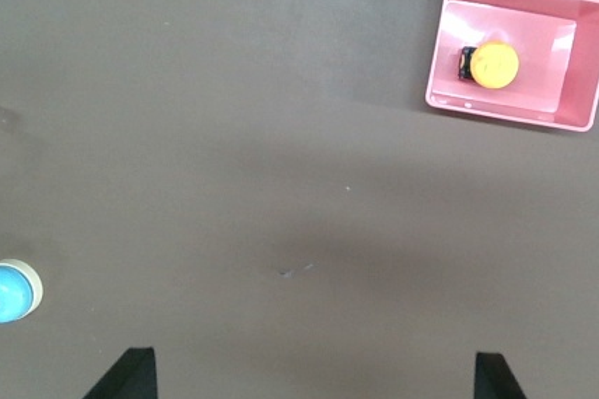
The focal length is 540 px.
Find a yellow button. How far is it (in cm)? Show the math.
Pixel: (494, 60)
Opposite edges: (470, 65), (518, 65)
Span in pixels = 518 - 470 = 48 px
Actual span ≈ 3.9 cm
Depth = focal length × actual span / span in pixels = 540 × 3.9 / 48 = 43.9 cm
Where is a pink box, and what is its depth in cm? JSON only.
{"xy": [559, 32], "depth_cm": 51.3}
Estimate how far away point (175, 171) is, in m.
0.546
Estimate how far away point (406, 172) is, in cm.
54.1
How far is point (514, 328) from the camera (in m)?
0.568
